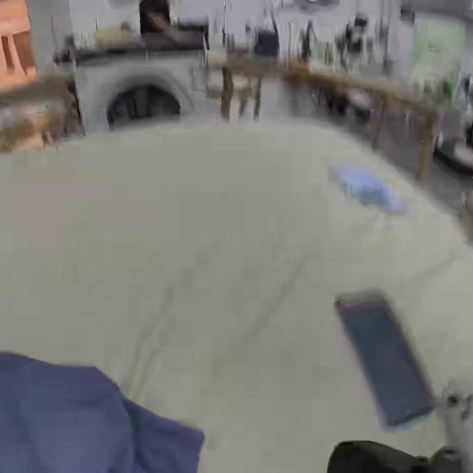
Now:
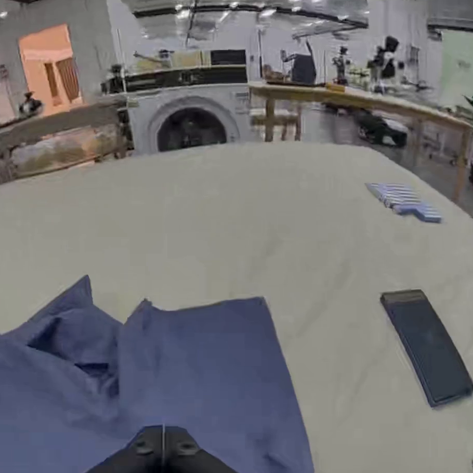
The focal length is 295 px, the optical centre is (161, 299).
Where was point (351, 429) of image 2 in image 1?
[297, 456]
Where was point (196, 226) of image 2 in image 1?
[137, 219]
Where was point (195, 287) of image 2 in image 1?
[132, 294]
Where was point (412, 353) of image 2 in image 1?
[368, 368]
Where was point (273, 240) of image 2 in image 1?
[221, 235]
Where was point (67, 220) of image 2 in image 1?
[4, 213]
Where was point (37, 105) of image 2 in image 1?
out of view
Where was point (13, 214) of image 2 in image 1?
out of view
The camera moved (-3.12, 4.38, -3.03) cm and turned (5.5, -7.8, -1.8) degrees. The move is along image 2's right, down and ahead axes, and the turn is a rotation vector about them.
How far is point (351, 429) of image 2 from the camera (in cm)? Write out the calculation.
In image 1: (297, 456)
Lens distortion: too large to triangulate
Depth ≈ 21.9 cm
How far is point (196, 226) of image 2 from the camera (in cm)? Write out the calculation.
In image 1: (137, 219)
Lens distortion: small
Without the rotation = (137, 219) rotated by (-5.5, 7.8, 1.8) degrees = (179, 249)
Disparity in y = 249 - 226 = 23 px
Pixels from centre = 249 - 299 = -50 px
Depth = (focal length × move down - pixels from centre × move ahead) / disparity = (295 × 4.38 - (-50) × (-3.03)) / 23 = (1292.1 - 151.5) / 23 = 1140.6 / 23 = 49.6 cm
